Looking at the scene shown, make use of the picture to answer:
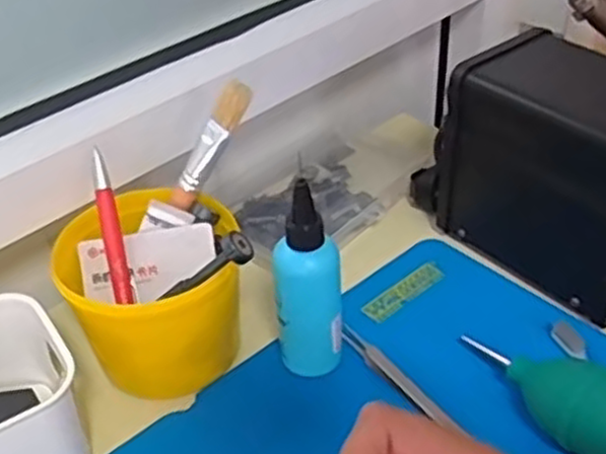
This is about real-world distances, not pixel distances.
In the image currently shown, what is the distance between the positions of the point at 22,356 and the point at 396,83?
42.3 centimetres

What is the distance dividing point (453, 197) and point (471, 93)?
83 millimetres

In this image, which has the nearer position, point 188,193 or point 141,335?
point 141,335

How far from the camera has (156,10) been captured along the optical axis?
834mm

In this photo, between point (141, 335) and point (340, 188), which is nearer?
point (141, 335)

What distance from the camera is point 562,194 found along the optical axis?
1.559ft

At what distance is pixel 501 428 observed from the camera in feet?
1.450

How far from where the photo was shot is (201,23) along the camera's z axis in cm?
84.1

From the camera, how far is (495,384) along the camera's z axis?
467 mm

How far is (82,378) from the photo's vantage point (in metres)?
0.484

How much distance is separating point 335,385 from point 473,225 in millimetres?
164

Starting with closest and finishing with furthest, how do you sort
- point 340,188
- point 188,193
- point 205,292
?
point 205,292 < point 188,193 < point 340,188

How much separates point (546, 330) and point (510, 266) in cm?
6.3

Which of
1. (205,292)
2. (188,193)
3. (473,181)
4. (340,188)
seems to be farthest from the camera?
(340,188)

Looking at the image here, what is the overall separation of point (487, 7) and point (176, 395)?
18.56 inches

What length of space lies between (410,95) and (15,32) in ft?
1.321

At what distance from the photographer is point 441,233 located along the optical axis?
585mm

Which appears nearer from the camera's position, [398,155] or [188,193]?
[188,193]

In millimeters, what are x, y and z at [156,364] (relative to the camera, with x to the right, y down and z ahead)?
(-86, 82, 446)

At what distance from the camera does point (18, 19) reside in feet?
2.575

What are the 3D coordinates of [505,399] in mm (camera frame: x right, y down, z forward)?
(123, 106, 456)

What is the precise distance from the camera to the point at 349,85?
702 mm

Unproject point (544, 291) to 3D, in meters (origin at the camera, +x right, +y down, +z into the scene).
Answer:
(0.168, 0.045, 0.525)
